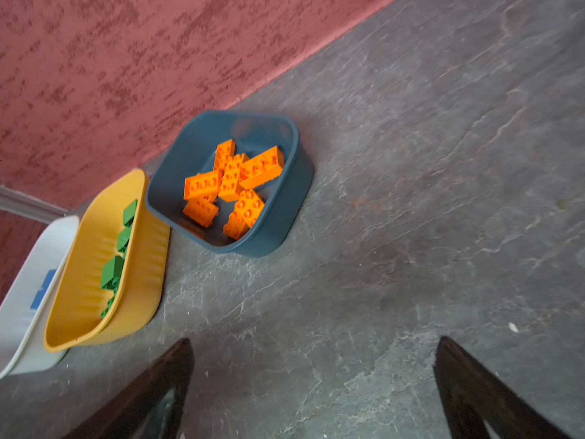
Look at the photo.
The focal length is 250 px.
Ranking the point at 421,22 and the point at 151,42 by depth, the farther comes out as the point at 151,42.
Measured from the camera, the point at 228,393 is 0.265 m away.
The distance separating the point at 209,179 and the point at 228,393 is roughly 0.258 m.
